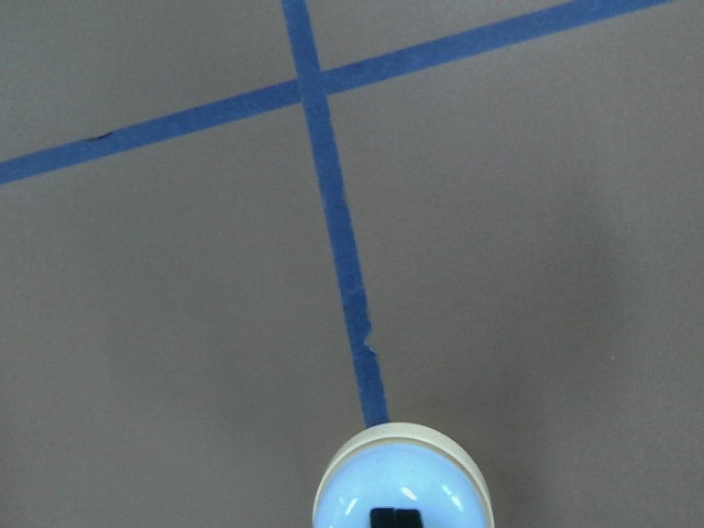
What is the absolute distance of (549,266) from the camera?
0.184 meters

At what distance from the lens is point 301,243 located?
0.200 metres

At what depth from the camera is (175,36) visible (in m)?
0.211

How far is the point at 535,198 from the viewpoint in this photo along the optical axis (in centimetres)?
18.6

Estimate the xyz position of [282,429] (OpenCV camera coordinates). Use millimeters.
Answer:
(-28, 66, 199)

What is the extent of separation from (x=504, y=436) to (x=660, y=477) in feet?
0.177

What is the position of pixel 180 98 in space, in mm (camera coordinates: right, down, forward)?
(-71, -68, 210)

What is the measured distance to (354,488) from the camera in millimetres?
166

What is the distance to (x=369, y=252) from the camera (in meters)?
0.196

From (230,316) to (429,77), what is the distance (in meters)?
0.121

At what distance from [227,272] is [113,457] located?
0.299ft

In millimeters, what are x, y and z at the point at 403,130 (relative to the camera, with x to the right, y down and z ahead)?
(20, -51, 195)

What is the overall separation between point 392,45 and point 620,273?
0.120 meters

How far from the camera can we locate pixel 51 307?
21.7cm

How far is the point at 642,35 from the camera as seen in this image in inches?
7.12

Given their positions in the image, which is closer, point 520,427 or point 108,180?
point 520,427

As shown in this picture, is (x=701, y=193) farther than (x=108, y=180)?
No

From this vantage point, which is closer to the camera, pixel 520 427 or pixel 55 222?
pixel 520 427

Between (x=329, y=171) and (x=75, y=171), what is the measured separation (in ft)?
0.365

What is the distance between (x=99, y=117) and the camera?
0.216 metres

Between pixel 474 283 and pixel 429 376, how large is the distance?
39 millimetres
